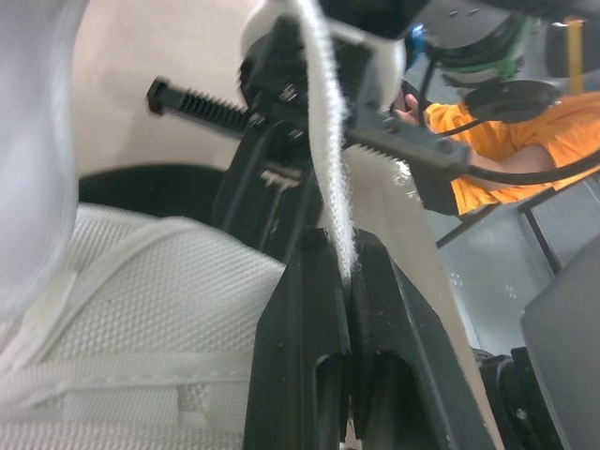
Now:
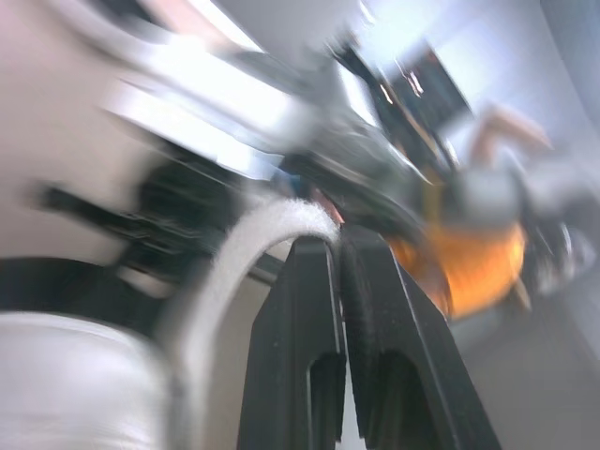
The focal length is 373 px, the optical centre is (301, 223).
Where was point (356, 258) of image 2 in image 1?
on the gripper
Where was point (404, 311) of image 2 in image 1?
on the gripper
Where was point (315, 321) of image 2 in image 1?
on the gripper
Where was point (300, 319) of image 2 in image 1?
on the gripper
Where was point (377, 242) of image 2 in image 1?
on the gripper
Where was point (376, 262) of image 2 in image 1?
on the gripper
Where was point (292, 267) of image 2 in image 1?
on the gripper
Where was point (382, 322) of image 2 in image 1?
on the gripper
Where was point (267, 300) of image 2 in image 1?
on the gripper
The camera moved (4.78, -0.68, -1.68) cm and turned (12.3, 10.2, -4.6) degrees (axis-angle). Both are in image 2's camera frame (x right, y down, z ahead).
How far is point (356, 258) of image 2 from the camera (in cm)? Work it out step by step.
In image 1: it moves with the camera, so can't triangulate
Estimated depth ≈ 7.2 cm
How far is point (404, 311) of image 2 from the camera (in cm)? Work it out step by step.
In image 1: it moves with the camera, so can't triangulate
Estimated depth ≈ 6.2 cm
